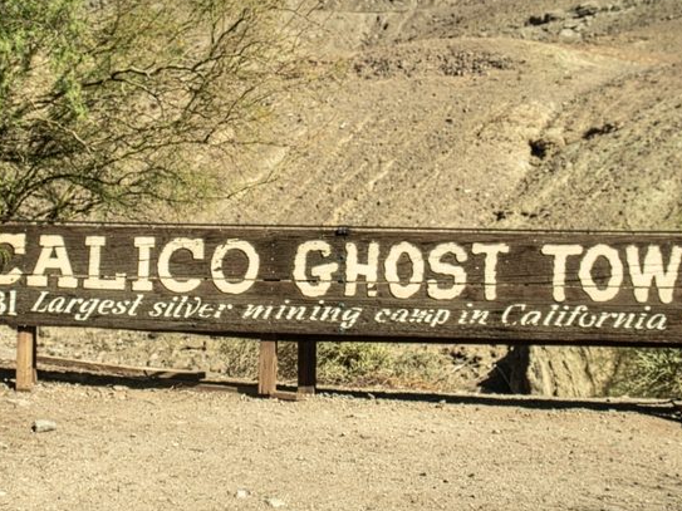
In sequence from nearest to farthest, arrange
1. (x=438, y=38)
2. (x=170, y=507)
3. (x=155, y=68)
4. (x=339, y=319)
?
(x=170, y=507) → (x=339, y=319) → (x=155, y=68) → (x=438, y=38)

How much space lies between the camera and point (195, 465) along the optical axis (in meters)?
8.93

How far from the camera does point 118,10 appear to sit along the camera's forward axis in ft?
44.2

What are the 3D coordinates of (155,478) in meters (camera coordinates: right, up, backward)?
(-1.15, -1.38, -8.57)

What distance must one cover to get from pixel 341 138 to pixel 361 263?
27.1m

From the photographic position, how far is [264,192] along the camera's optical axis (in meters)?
35.0

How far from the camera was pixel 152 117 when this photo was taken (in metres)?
14.2

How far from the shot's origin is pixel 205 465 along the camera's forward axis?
8940 millimetres

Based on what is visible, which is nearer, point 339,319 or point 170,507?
point 170,507

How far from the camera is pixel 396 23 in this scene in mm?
60342

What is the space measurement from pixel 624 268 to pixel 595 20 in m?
41.0

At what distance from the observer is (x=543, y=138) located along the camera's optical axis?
114 feet

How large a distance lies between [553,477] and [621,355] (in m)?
6.72

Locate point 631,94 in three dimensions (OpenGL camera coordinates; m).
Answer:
(7.36, 4.08, -35.62)

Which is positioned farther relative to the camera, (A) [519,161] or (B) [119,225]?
(A) [519,161]

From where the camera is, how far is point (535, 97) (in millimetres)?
36935

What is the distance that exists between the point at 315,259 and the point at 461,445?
195 cm

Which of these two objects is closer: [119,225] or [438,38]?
[119,225]

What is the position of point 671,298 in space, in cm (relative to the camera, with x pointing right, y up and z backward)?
(243, -31, -1038)

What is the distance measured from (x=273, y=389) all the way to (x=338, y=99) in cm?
2960

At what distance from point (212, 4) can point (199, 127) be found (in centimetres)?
128

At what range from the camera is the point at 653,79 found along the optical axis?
36270mm

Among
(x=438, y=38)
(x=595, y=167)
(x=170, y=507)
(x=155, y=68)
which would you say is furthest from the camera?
(x=438, y=38)
